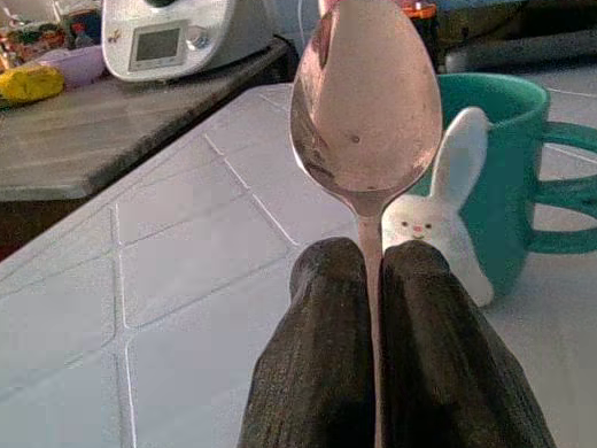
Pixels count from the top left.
farther of the point at <108, 141> and the point at <142, 336>: the point at <108, 141>
camera range gap the point at <191, 170> over the point at <504, 163>: 29.9 centimeters
farther object (the point at <49, 377> | the point at <308, 315>): the point at <49, 377>
